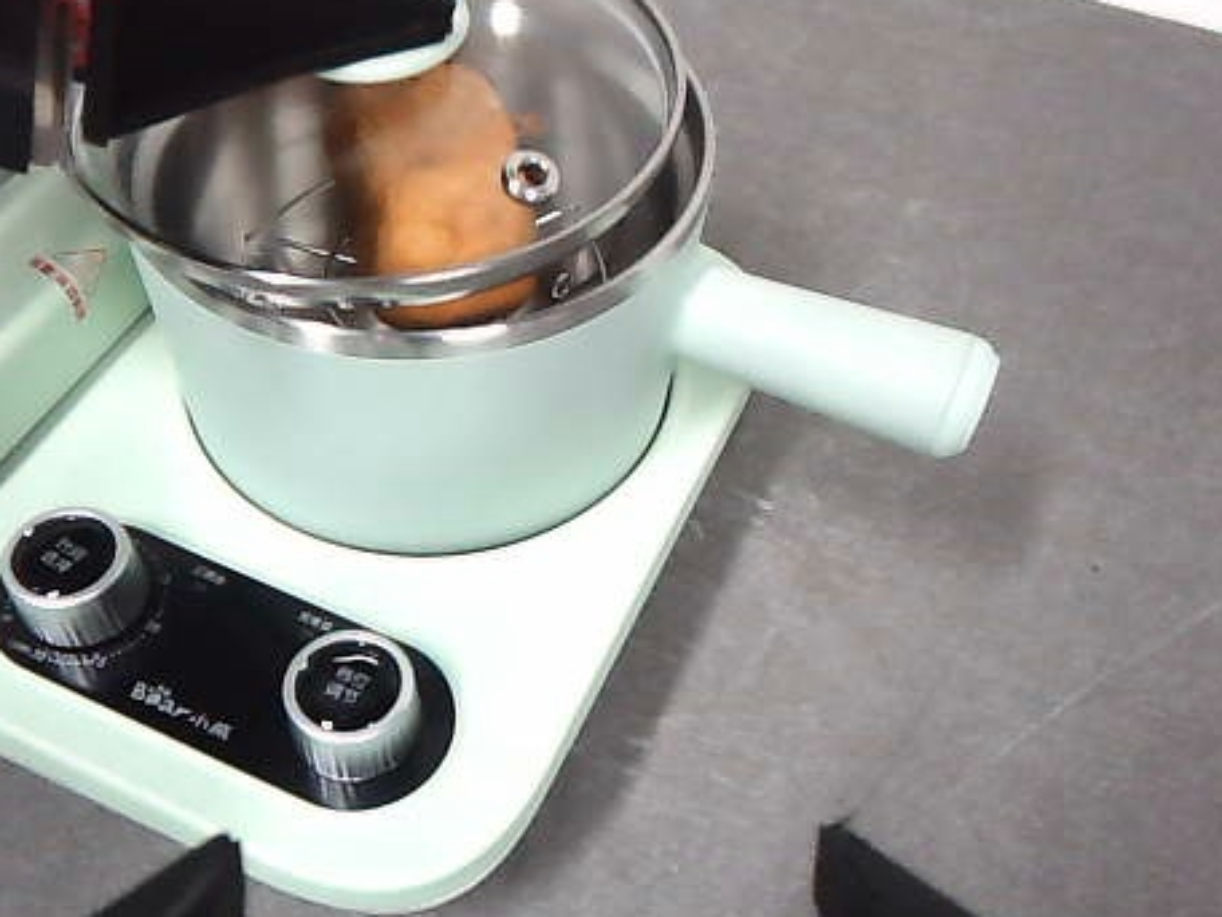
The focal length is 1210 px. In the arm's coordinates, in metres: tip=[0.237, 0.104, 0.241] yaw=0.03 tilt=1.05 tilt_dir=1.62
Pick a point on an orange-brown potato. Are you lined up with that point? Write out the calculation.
Orange-brown potato: at (432, 183)
Going straight down, the gripper lands: below the image
Gap right in the image ≈ -0.027 m
Gap up in the image ≈ 0.221 m
Image right, in the arm's axes = (cos(yaw), sin(yaw)) = (cos(0.03), sin(0.03)) = (1.000, 0.030)
Image up, in the arm's axes = (-sin(yaw), cos(yaw)) = (-0.030, 1.000)
Move = gap right × image right + gap up × image up = -0.027 × (1.000, 0.030) + 0.221 × (-0.030, 1.000) = (-0.034, 0.220) m
Target = tip + move = (0.237, 0.104) + (-0.034, 0.220) = (0.203, 0.324) m
Length of the move = √((-0.034)² + 0.220²) = 0.223 m
Lined up (within 0.02 m)? 0.223 ≥ 0.02, so no
